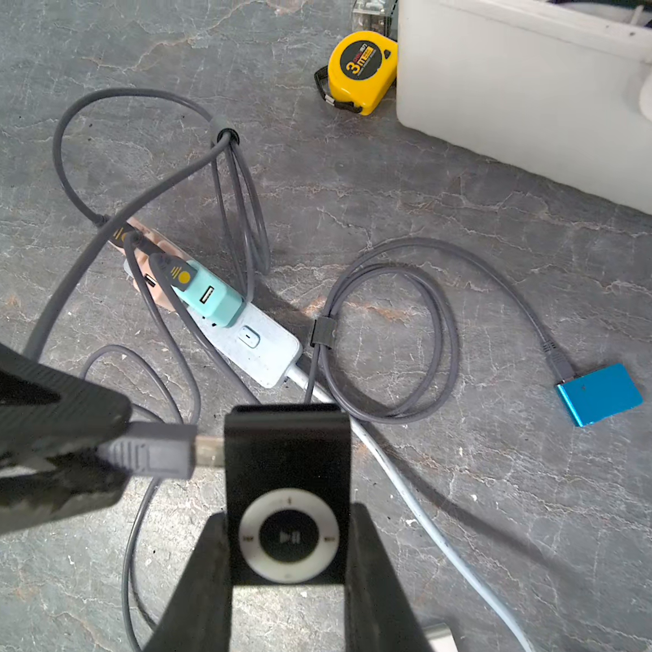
object width the yellow tape measure	0.06m.
the yellow tape measure depth value	0.32m.
